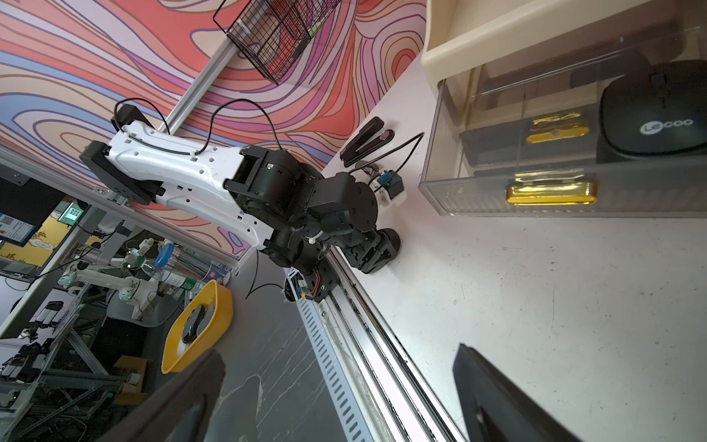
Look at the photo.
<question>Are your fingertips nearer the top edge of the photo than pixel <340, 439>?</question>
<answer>Yes</answer>
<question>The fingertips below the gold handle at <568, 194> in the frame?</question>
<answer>Yes</answer>
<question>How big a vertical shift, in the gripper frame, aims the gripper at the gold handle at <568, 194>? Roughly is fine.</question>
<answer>0.02 m up</answer>
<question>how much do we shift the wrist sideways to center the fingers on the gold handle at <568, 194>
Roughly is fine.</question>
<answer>0.17 m right</answer>
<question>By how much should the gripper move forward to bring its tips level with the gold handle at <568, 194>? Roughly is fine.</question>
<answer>About 0.11 m</answer>
